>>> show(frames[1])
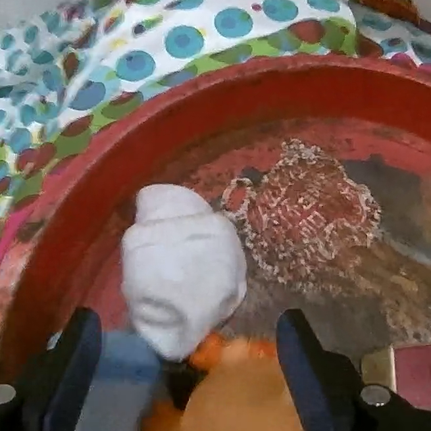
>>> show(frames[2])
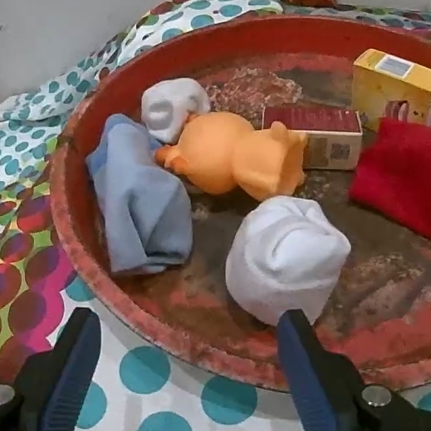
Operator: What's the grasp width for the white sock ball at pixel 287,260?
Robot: 49 millimetres.
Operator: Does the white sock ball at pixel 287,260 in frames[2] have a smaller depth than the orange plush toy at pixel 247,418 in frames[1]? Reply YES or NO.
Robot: NO.
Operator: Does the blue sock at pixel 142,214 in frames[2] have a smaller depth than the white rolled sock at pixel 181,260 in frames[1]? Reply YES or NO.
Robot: NO.
